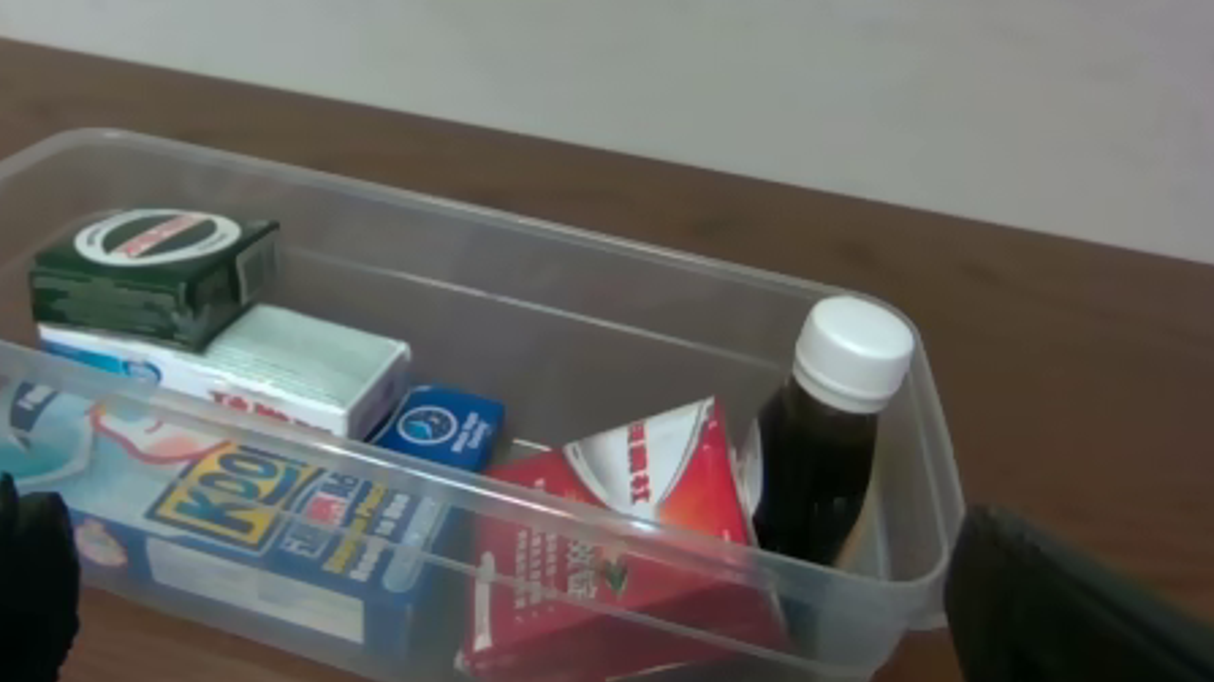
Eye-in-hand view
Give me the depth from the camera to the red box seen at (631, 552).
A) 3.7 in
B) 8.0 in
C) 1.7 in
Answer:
B) 8.0 in
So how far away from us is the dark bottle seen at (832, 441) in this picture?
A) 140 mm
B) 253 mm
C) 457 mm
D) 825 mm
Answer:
B) 253 mm
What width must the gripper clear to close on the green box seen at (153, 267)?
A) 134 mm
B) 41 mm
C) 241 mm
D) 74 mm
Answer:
D) 74 mm
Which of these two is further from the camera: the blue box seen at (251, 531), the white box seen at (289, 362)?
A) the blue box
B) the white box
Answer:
B) the white box
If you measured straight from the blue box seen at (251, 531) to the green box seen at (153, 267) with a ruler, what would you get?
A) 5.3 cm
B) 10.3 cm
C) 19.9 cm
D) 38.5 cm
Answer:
B) 10.3 cm
